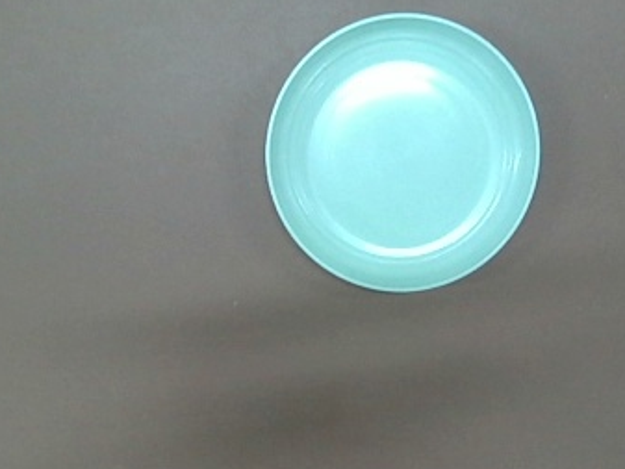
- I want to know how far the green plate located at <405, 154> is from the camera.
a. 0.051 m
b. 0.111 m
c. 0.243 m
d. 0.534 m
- d
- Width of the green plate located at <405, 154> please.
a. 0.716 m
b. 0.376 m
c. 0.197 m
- c
